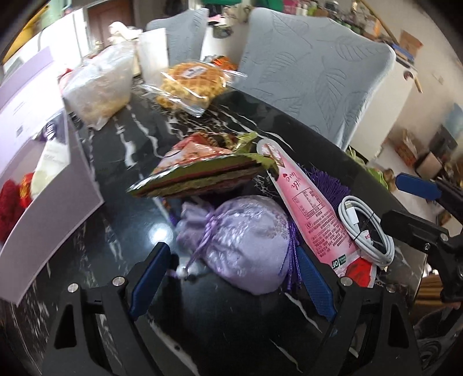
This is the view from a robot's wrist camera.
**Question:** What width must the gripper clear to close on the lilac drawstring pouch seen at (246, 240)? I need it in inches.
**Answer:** The span of the lilac drawstring pouch seen at (246, 240) from edge to edge is 2.1 inches.

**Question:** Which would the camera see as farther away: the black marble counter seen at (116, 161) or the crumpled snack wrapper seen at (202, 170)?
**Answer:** Seen from the camera, of the black marble counter seen at (116, 161) and the crumpled snack wrapper seen at (202, 170) the further one is the black marble counter.

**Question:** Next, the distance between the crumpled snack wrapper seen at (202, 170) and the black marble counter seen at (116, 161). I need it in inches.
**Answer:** Straight-line distance, the crumpled snack wrapper seen at (202, 170) to the black marble counter seen at (116, 161): 5.8 inches.

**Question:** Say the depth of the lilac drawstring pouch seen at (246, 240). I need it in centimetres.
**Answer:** The depth of the lilac drawstring pouch seen at (246, 240) is 9.2 centimetres.

